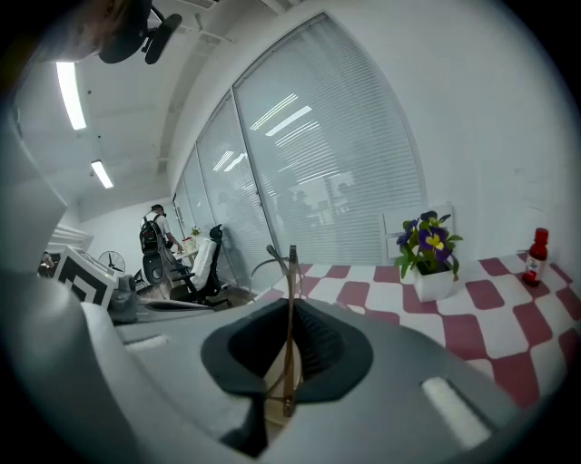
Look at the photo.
Camera distance of pixel (221, 127) (metres)? No need to be exact.
Answer:
The depth is 1.14 metres.
Pixel (392, 163) is less than 0.22 metres from camera, true? (Y/N)
Answer:
N
What distance is there between pixel (260, 131) and pixel (208, 258) (metres)? No need to be exact.
Answer:
Around 1.31 metres.
How much distance separates the camera from pixel (208, 258) (metres)? No need to be exact.
Answer:
Estimated at 1.32 metres.
